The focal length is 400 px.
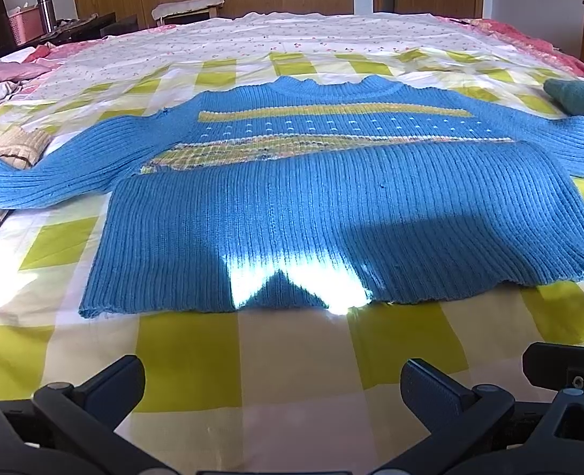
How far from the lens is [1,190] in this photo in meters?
0.27

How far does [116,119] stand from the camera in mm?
354

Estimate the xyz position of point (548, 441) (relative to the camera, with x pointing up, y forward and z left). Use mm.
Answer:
(-39, 59, -52)

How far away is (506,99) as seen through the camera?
0.46 m

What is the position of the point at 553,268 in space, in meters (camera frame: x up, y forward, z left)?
(-0.017, 0.218, -0.170)

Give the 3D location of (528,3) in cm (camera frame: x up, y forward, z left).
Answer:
(169.0, 211.0, -168.3)

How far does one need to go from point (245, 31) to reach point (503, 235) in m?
0.90

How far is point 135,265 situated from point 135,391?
0.12 metres

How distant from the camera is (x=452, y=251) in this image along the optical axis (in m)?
0.23

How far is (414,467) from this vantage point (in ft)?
0.20

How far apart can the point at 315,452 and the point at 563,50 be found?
2758 millimetres

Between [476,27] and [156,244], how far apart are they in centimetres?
135.1

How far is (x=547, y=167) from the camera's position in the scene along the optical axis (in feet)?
0.92

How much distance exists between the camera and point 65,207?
0.31 m

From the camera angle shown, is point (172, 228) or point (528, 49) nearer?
point (172, 228)

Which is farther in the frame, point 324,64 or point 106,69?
point 106,69

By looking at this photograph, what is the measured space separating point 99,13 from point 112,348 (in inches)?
101.43

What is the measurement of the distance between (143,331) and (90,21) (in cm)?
170.8

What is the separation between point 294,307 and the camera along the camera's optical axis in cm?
21.0

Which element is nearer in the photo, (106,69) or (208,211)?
(208,211)

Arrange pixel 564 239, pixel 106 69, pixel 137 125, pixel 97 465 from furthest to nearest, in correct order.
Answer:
pixel 106 69 → pixel 137 125 → pixel 564 239 → pixel 97 465

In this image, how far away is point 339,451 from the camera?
5.90 inches

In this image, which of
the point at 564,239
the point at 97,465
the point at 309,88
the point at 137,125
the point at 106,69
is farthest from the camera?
the point at 106,69
